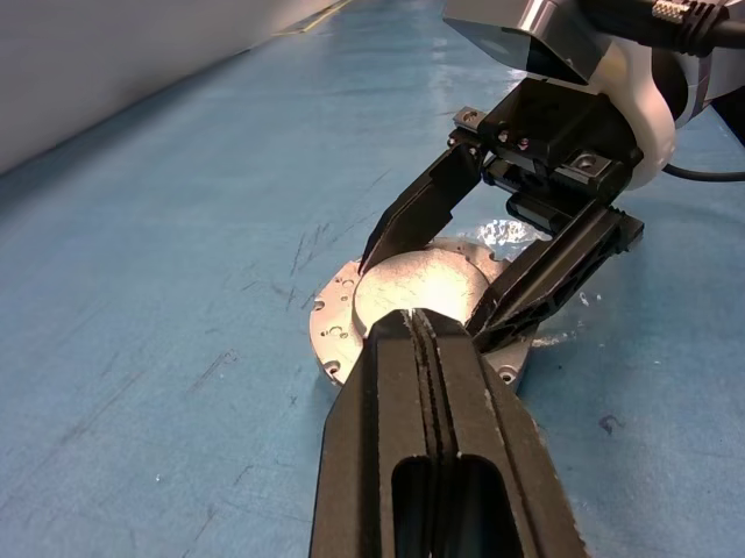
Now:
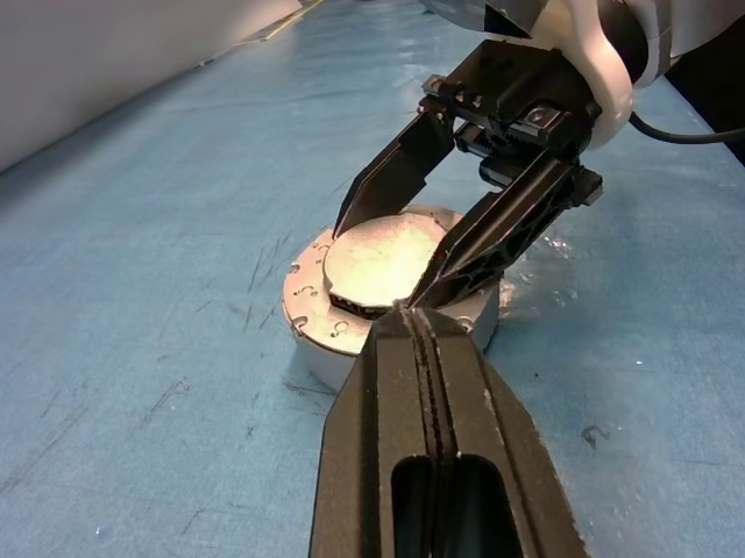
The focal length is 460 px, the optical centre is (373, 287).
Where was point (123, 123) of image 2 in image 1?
[166, 107]
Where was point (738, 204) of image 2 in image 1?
out of view
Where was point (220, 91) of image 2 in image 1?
[260, 80]
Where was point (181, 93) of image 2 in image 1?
[221, 80]
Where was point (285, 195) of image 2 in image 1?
[325, 186]
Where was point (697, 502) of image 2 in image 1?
[703, 488]
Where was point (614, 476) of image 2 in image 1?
[627, 460]
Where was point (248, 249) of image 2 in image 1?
[290, 235]
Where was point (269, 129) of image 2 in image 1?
[308, 121]
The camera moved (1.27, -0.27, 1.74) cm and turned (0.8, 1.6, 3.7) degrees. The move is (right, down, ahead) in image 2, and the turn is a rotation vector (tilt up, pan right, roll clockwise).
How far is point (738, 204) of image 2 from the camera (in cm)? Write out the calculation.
Match in image 1: out of view, so can't triangulate
Estimated depth ≈ 24.3 cm
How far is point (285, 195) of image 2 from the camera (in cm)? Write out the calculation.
Match in image 1: (325, 186)
Lens distortion: small
Corrected for the turn = (325, 186) rotated by (-0.8, -1.6, -3.7) degrees = (306, 196)
Parallax in x = 306 - 285 = 21 px
Pixels from centre = 306 - 373 = -67 px
Depth = (focal length × move right - pixels from centre × move ahead) / parallax = (460 × 1.27 - (-67) × 1.74) / 21 = (584.2 - (-116.58)) / 21 = 700.78 / 21 = 33.4 cm
